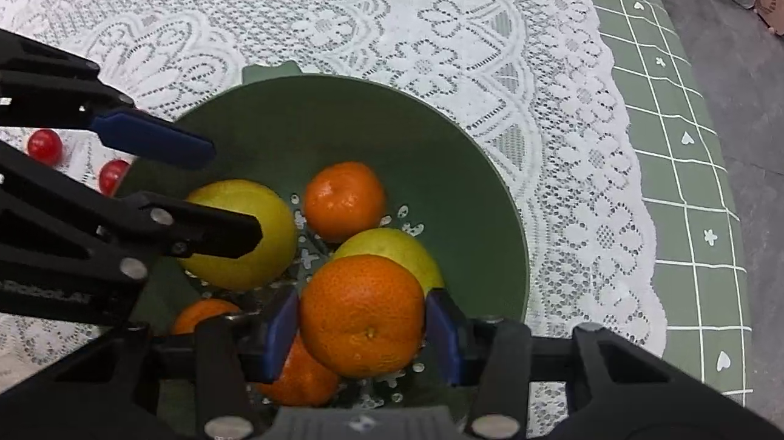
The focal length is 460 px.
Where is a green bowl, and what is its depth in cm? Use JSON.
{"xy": [284, 125], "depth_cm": 25.4}
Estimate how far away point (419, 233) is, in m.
0.274
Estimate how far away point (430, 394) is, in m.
0.206
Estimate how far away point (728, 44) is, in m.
1.104
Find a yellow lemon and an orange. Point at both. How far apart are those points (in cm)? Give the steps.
Yellow lemon: at (388, 242), depth ≈ 21.7 cm
Orange: at (361, 308), depth ≈ 13.8 cm
Gap in the image plane ≈ 1.7 cm
Depth gap = 21.7 - 13.8 = 7.9 cm
Straight-line distance = √(gap in the image plane² + depth gap²) = √(1.7² + 7.9²) = 8.1 cm
